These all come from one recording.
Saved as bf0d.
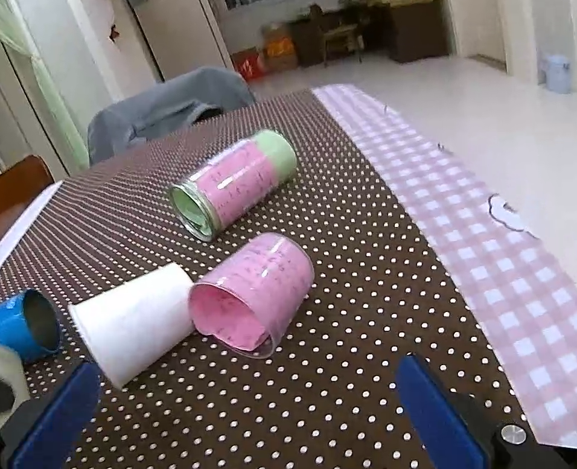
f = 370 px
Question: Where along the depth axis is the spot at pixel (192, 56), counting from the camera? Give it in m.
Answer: around 3.48 meters

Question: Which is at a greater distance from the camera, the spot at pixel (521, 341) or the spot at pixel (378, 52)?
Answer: the spot at pixel (378, 52)

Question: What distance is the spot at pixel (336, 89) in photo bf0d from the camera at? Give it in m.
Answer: around 0.70 meters

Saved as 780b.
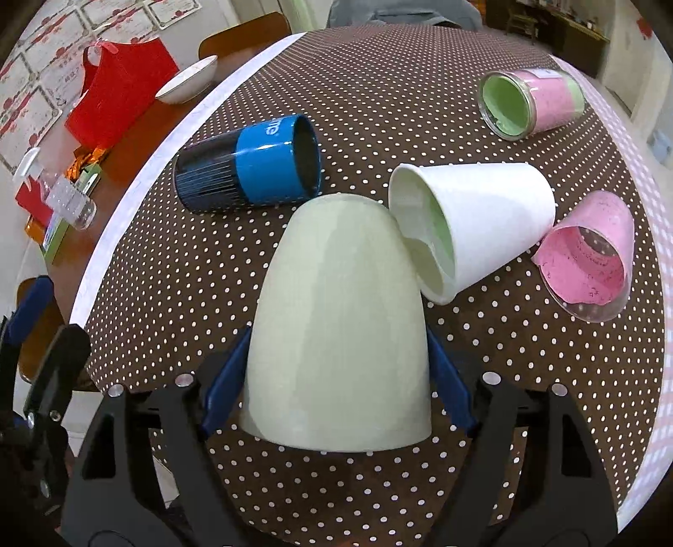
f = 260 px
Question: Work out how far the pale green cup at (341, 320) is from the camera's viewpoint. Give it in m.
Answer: around 0.08 meters

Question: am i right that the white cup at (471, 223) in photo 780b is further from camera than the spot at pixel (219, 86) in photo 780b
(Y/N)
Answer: N

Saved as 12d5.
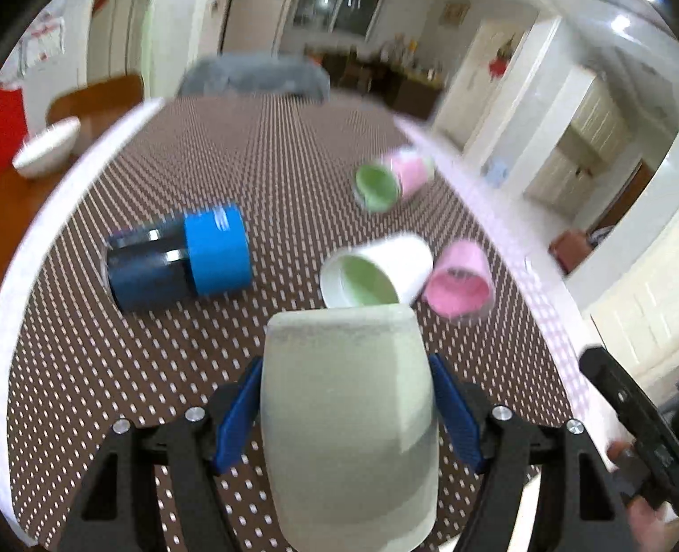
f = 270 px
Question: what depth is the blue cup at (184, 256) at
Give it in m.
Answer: around 0.15 meters

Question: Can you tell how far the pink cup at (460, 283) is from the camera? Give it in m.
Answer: around 0.23 meters

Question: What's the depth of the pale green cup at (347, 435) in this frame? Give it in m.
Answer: around 0.08 meters

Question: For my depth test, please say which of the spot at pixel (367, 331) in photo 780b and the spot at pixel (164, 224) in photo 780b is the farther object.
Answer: the spot at pixel (164, 224) in photo 780b

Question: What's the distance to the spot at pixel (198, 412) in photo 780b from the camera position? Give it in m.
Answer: around 0.06 meters

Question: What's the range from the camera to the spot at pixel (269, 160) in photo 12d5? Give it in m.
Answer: around 0.35 meters

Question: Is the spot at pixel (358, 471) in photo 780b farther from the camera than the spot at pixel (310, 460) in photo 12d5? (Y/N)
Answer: Y

